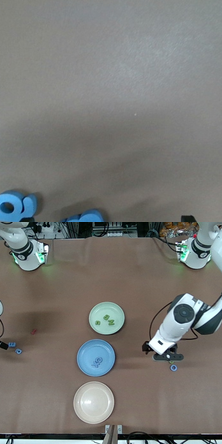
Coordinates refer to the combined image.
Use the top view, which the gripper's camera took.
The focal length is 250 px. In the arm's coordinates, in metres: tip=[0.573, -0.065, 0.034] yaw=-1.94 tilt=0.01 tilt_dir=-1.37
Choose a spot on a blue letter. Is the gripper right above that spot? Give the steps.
Blue letter: pixel (13, 206)
Going straight down, the gripper lands at: (111, 197)
Offset right in the picture ~ -0.080 m
Offset up in the picture ~ -0.005 m
Picture right, in the arm's axes = (cos(yaw), sin(yaw)) = (cos(-1.94), sin(-1.94)) = (-0.361, -0.933)
Picture up, in the arm's axes = (-sin(yaw), cos(yaw)) = (0.933, -0.361)
Move = offset right * picture right + offset up * picture up = -0.080 * (-0.361, -0.933) + (-0.005) * (0.933, -0.361) = (0.024, 0.076) m
Goal = tip + move = (0.573, -0.065) + (0.024, 0.076) = (0.597, 0.011) m
Length of the move = sqrt(0.024**2 + 0.076**2) = 0.080 m
Lined up (within 0.02 m)? 0.080 >= 0.02, so no
